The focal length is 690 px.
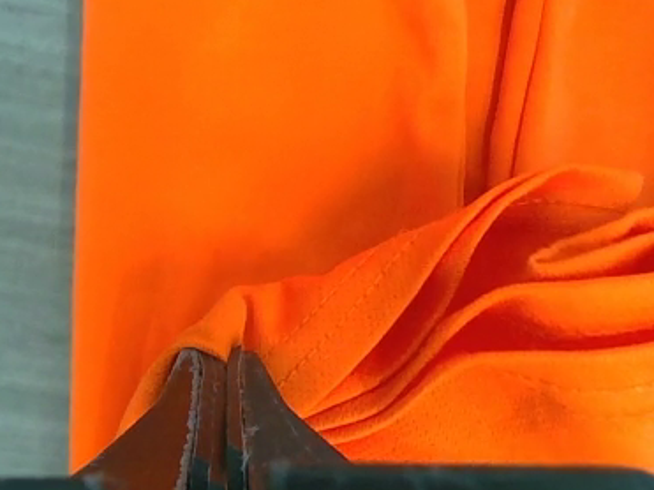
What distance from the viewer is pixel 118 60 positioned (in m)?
0.182

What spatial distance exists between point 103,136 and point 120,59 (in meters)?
0.021

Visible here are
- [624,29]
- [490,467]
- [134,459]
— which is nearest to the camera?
[490,467]

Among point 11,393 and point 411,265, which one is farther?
point 11,393

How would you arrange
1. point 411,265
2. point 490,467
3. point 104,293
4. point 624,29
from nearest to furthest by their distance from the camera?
1. point 490,467
2. point 411,265
3. point 104,293
4. point 624,29

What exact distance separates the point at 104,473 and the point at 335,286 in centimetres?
8.6

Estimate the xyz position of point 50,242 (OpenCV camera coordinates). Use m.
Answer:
(-0.077, -0.001, 0.185)

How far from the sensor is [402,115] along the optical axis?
0.202 meters

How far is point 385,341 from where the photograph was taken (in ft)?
0.522

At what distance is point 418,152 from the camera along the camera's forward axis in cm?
20.2

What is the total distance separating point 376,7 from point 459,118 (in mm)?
39

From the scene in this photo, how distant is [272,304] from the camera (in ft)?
0.513

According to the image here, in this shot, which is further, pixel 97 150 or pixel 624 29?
pixel 624 29

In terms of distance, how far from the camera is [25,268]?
0.183 metres

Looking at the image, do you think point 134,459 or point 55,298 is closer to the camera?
point 134,459

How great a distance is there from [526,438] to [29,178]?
14.5cm

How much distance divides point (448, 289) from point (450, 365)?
0.017 meters

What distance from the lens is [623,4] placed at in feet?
0.723

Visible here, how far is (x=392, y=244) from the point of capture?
6.27 inches

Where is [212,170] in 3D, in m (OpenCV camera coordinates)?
(-0.032, -0.020, 0.189)

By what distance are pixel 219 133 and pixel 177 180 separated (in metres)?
0.018

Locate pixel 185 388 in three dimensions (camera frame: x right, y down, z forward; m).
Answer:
(-0.023, 0.024, 0.111)

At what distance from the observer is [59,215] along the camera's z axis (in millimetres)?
185
